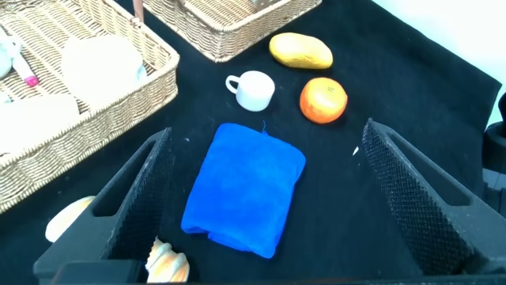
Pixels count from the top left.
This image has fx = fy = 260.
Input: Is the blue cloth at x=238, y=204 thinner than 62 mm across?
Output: no
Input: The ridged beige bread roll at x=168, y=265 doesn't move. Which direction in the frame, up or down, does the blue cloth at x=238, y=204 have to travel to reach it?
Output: down
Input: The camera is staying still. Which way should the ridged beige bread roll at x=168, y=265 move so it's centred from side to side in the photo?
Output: right
